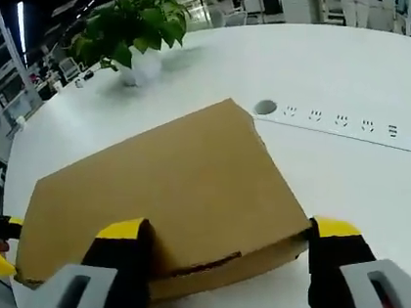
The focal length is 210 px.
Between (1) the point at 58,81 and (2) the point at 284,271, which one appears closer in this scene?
(2) the point at 284,271

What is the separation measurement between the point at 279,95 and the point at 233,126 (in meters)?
0.218

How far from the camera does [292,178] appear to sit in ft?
0.742

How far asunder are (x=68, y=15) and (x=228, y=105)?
6922mm

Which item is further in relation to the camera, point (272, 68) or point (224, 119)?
point (272, 68)

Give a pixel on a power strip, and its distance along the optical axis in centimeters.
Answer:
(334, 124), 25.5 centimeters

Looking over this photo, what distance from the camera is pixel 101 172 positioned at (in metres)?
0.193

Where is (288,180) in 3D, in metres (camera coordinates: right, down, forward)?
(0.097, 0.033, 0.227)

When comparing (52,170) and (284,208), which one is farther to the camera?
(52,170)

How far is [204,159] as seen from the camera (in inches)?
6.26

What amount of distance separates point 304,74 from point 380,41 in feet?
1.178

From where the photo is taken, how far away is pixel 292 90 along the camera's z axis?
0.342 m

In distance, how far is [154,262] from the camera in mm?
111

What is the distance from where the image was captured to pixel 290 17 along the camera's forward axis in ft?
7.357

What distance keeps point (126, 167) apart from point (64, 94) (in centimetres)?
129.2

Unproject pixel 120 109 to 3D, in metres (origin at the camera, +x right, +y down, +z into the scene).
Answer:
(-0.236, -0.118, 0.527)

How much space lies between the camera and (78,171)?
0.678ft

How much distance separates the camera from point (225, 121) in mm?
181
